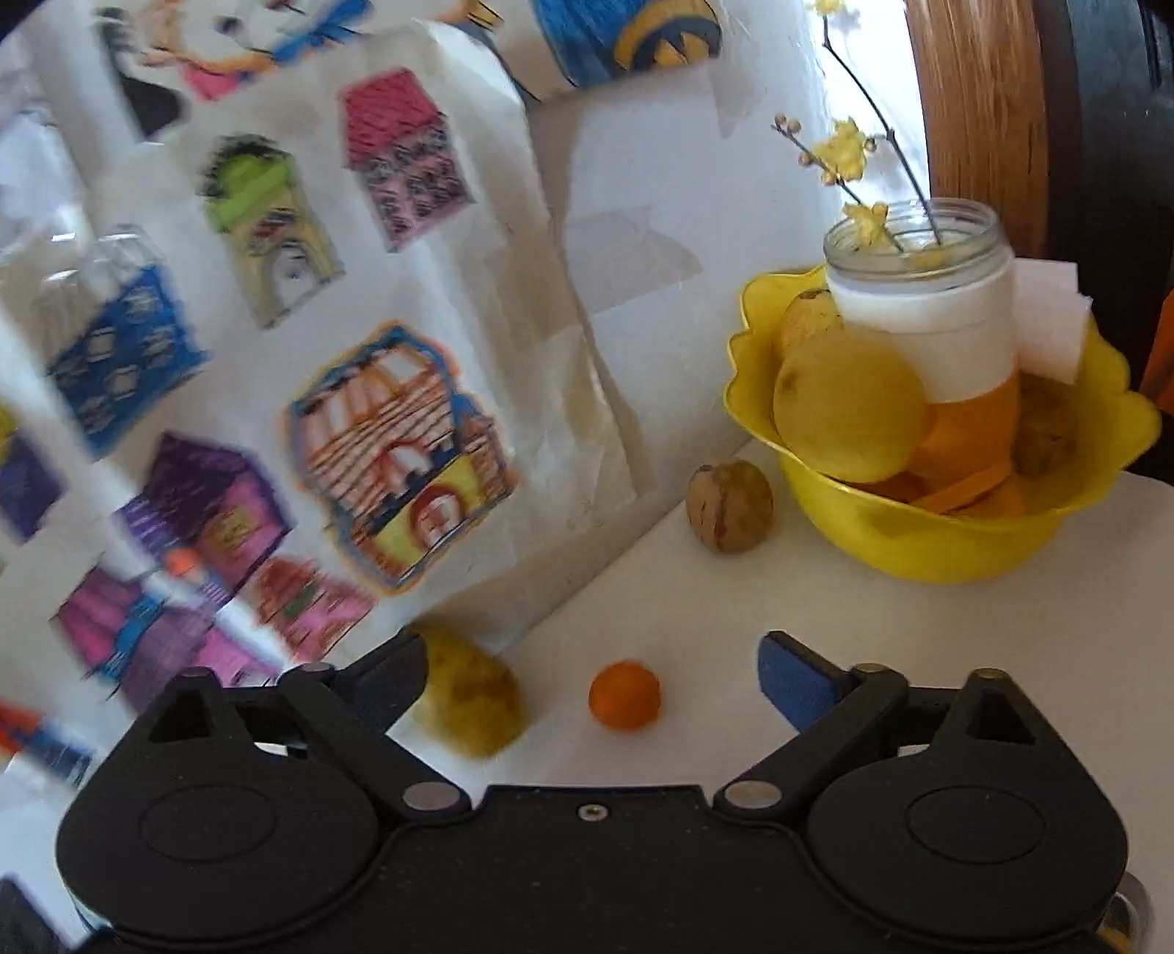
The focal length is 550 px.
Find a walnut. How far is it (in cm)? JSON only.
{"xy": [728, 503], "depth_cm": 27.1}
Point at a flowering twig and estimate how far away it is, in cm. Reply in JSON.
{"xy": [844, 152], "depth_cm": 20.0}
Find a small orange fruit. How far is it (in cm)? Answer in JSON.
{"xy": [623, 696], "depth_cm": 23.3}
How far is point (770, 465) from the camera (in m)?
0.322
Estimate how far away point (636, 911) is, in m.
0.039
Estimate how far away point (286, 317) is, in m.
0.151
